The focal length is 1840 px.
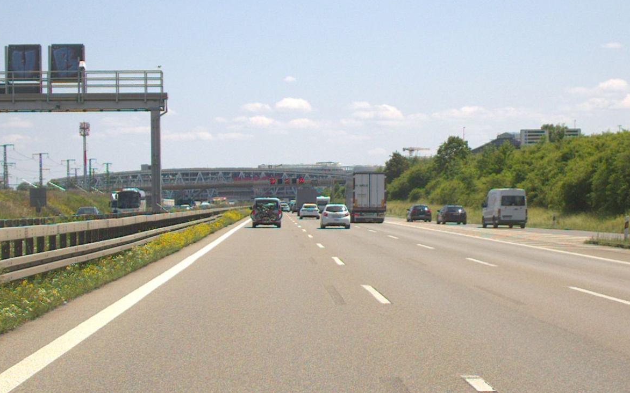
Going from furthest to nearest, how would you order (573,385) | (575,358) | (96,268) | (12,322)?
(96,268)
(12,322)
(575,358)
(573,385)

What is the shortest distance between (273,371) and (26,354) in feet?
9.76

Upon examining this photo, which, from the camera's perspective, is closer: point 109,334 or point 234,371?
point 234,371

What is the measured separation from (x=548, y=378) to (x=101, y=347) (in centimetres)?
519

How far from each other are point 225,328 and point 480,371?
5.80 m

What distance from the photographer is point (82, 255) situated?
3183 centimetres

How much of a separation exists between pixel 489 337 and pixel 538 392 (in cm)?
574

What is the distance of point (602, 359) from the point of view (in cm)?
1792

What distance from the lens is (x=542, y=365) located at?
17.3 meters

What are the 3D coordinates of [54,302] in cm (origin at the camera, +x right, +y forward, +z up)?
(-336, 2366, -136)

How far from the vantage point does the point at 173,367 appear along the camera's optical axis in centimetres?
1680

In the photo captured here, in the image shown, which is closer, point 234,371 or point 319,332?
point 234,371

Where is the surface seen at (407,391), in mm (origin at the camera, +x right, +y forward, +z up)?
(739, 14804, -1559)

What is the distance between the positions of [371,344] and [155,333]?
9.35ft

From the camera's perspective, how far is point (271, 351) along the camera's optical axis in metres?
18.5

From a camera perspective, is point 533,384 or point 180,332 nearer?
point 533,384

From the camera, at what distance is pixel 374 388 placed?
14.9 meters

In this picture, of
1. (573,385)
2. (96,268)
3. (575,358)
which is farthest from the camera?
(96,268)

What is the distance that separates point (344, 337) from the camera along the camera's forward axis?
2032cm

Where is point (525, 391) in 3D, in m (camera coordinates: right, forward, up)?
(1.69, 14.79, -1.56)

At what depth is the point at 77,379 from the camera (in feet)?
50.8

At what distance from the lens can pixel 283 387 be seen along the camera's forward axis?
49.0 feet

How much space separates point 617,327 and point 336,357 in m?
5.91
